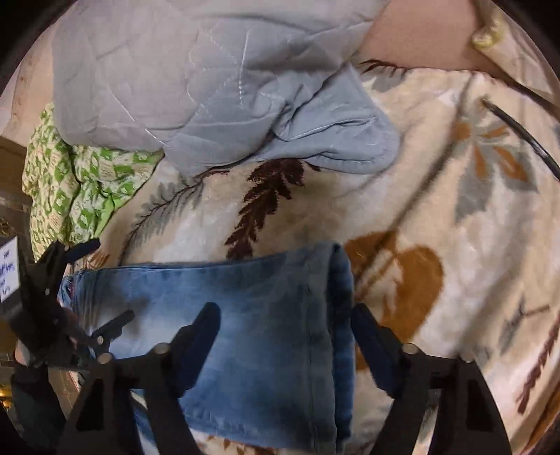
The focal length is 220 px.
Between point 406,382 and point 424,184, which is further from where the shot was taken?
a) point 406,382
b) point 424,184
b) point 424,184
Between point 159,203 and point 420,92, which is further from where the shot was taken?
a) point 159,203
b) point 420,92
a) point 159,203
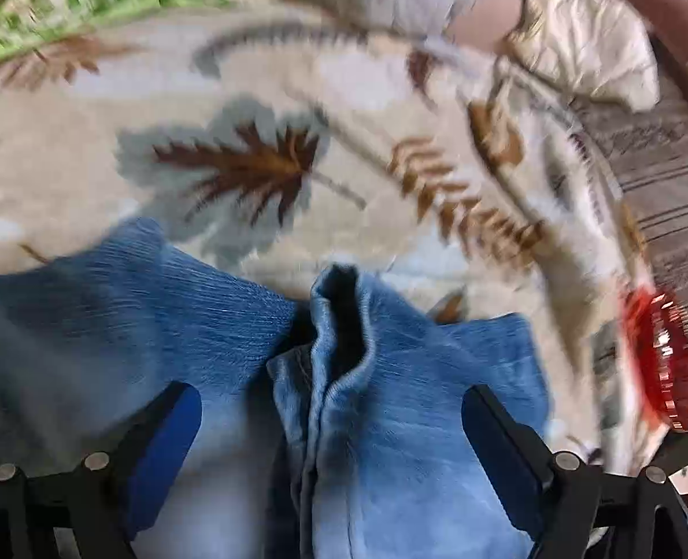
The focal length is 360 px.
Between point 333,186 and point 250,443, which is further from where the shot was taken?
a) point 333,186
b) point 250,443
a) point 333,186
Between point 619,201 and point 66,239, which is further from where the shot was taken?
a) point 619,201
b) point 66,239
a) point 619,201
